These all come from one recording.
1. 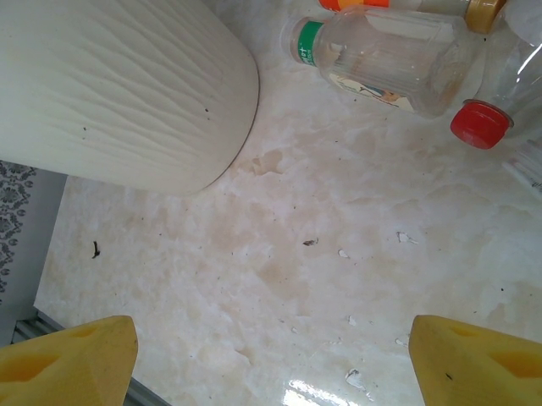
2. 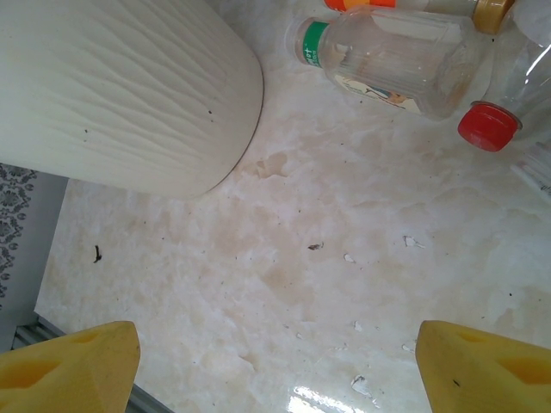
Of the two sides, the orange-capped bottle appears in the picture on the right.
